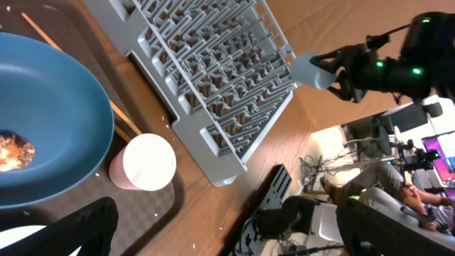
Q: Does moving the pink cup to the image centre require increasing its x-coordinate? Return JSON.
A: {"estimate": "yes"}
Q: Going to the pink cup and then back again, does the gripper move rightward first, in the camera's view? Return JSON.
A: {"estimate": "no"}
